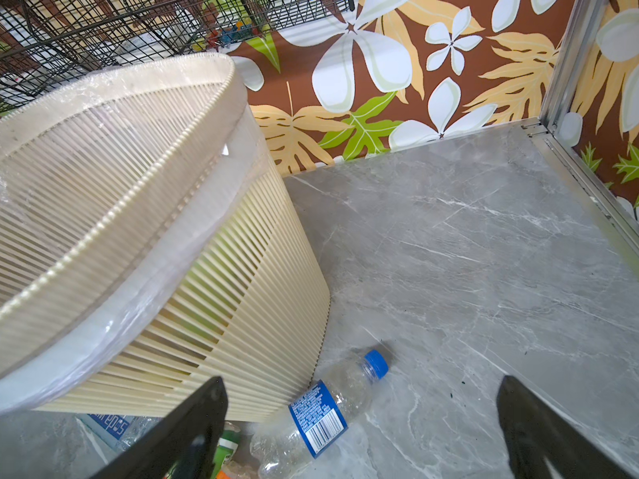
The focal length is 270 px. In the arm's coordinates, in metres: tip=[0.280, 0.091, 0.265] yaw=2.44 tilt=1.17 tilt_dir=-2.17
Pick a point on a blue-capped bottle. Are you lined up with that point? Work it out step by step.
Blue-capped bottle: at (307, 424)
Going straight down, the gripper lands at: (413, 447)
Offset right in the image ≈ -0.097 m
Offset up in the image ≈ 0.016 m
Image right, in the arm's axes = (cos(yaw), sin(yaw)) = (cos(2.44), sin(2.44)) = (-0.764, 0.645)
Image up, in the arm's axes = (-sin(yaw), cos(yaw)) = (-0.645, -0.764)
Move = offset right × image right + offset up × image up = -0.097 × (-0.764, 0.645) + 0.016 × (-0.645, -0.764) = (0.064, -0.075) m
Target = tip + move = (0.280, 0.091) + (0.064, -0.075) = (0.344, 0.016) m
Length of the move = √(0.064² + (-0.075)²) = 0.099 m
Lined up (within 0.02 m)? 0.099 ≥ 0.02, so no
